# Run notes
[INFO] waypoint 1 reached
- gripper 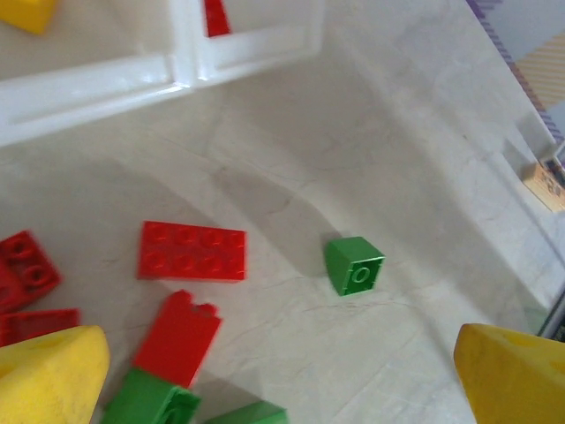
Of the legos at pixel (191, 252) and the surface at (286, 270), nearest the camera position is the legos at pixel (191, 252).
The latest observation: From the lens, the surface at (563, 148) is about 469 mm away.
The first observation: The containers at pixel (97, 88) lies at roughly 189 mm from the camera.
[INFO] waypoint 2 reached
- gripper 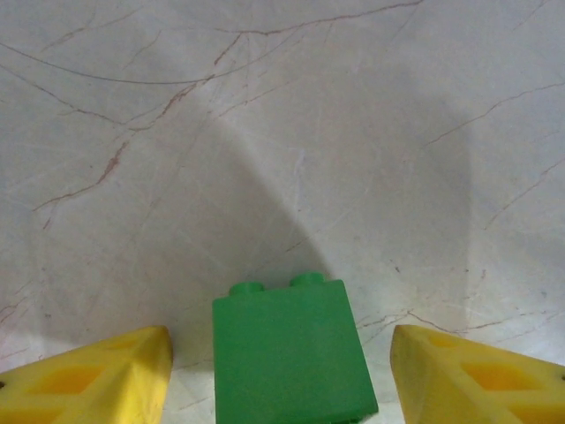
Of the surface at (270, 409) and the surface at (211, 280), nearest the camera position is the surface at (270, 409).
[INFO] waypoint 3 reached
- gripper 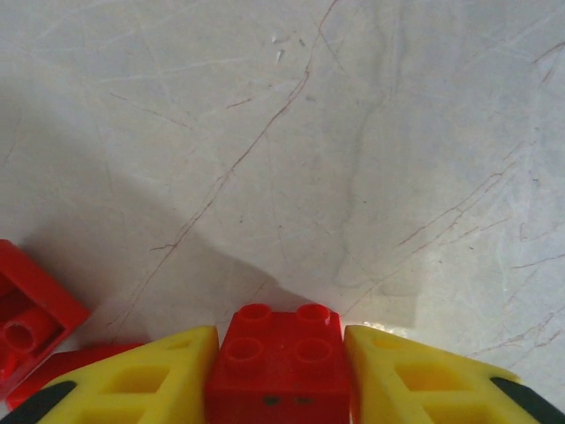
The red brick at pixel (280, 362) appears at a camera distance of 80 mm.
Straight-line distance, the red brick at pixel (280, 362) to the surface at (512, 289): 67 mm.
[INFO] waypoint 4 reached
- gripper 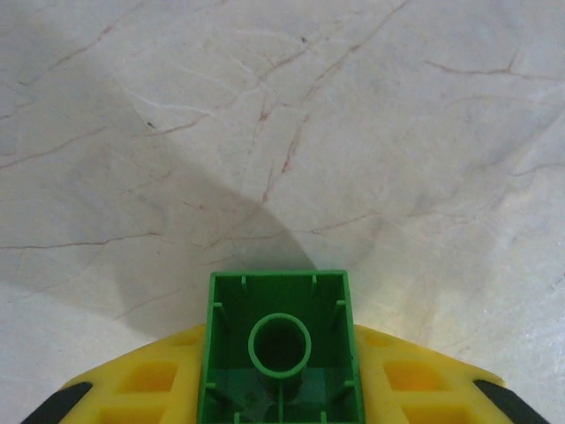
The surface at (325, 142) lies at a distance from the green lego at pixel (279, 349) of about 52 mm.
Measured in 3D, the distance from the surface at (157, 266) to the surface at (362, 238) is 52 mm.
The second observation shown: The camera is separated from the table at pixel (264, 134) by 88 mm.
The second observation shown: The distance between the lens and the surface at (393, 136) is 90 mm.
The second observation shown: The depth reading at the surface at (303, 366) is 71 mm.
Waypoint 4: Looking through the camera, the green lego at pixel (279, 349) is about 87 mm away.
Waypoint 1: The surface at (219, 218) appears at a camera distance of 239 mm.
